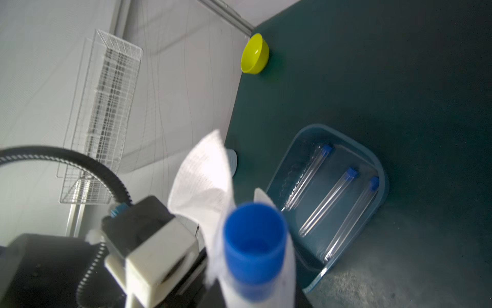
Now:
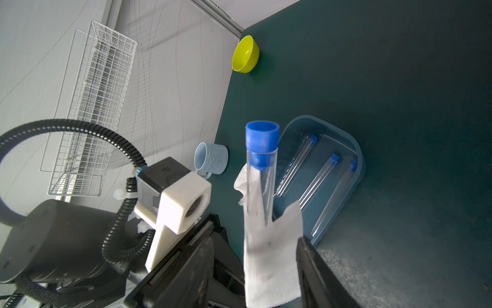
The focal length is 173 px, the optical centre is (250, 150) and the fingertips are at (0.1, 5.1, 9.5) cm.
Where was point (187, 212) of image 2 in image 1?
[163, 278]
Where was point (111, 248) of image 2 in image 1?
[86, 297]
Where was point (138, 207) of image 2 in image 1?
[108, 261]
